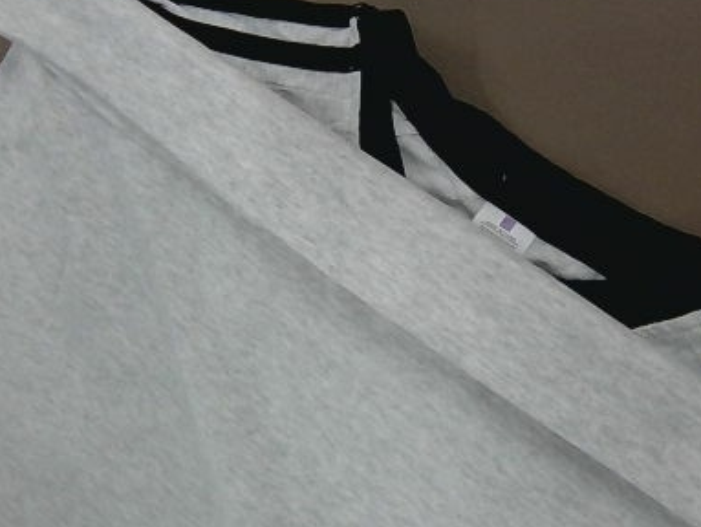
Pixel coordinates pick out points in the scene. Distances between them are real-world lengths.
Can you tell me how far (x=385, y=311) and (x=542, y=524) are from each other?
0.105 meters

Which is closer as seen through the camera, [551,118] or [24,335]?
[551,118]

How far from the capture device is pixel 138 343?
416 mm

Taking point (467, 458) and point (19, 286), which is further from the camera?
point (19, 286)

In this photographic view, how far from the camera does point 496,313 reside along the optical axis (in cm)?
34.0

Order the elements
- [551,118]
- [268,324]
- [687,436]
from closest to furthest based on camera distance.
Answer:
[687,436], [551,118], [268,324]

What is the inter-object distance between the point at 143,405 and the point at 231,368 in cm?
5.4

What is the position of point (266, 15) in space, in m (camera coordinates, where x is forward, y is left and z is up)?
(0.384, 0.039, 0.114)

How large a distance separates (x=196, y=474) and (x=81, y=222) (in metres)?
0.134

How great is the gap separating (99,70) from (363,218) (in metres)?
0.155

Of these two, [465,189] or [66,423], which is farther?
[66,423]

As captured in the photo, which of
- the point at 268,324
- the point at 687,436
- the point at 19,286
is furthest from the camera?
the point at 19,286

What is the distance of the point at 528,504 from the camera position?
0.342 m

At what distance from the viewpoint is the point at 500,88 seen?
0.349 meters

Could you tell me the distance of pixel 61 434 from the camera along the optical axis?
441mm

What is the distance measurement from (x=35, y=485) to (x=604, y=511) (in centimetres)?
28.5

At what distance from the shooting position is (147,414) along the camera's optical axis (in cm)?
41.8

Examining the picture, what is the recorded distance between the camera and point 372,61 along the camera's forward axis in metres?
0.364

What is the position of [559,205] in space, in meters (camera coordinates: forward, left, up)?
(0.340, -0.085, 0.023)

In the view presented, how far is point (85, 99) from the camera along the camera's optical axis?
42.0cm

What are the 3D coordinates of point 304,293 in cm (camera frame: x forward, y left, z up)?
(37.6, 2.0, -1.3)

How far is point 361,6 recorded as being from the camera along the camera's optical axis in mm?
367
